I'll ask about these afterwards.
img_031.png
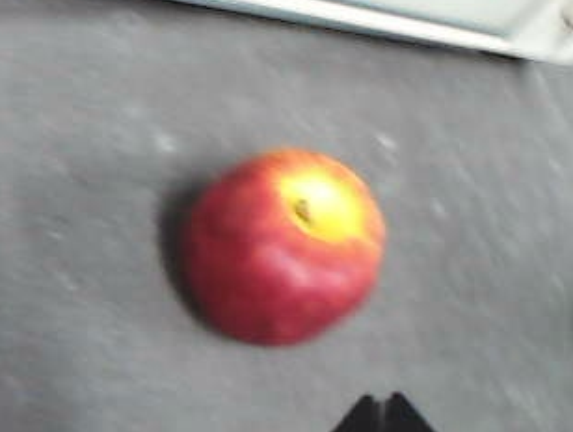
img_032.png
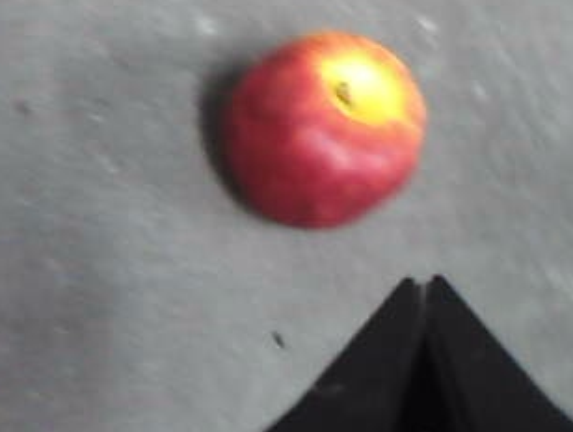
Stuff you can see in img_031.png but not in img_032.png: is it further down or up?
up
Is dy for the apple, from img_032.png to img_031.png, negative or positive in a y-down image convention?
positive
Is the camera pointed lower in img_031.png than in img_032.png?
no
